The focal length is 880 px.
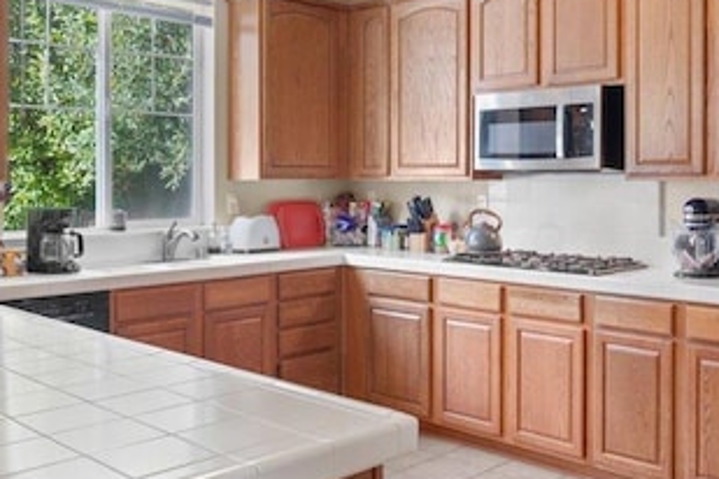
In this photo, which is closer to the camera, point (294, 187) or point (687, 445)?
point (687, 445)

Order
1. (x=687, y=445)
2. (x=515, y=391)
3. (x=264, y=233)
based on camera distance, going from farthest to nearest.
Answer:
(x=264, y=233) > (x=515, y=391) > (x=687, y=445)

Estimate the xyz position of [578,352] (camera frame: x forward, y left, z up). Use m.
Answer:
(3.81, -0.97, -0.50)

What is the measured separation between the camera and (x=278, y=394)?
1.66 metres

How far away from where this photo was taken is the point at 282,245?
5285 millimetres

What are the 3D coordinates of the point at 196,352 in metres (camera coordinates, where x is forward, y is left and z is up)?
(4.29, 0.78, -0.55)

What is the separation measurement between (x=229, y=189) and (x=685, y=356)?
2767mm

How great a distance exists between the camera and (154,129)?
4940 mm

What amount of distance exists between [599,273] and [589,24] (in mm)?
1153

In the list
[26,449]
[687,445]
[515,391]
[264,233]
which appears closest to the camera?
[26,449]

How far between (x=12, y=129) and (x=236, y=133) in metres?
1.19

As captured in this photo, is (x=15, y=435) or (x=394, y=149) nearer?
(x=15, y=435)

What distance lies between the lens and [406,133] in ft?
16.2

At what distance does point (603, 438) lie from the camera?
3733 millimetres

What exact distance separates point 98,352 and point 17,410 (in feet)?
1.82

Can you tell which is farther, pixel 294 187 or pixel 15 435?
pixel 294 187

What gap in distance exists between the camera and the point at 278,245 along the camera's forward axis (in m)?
5.07

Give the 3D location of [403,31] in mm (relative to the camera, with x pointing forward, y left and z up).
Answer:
(4918, -252, 1147)

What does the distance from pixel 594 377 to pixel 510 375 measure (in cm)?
46

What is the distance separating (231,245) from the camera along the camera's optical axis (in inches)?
196

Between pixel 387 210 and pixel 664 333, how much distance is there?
228cm

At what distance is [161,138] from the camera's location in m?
4.97

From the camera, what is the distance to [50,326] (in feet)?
8.23
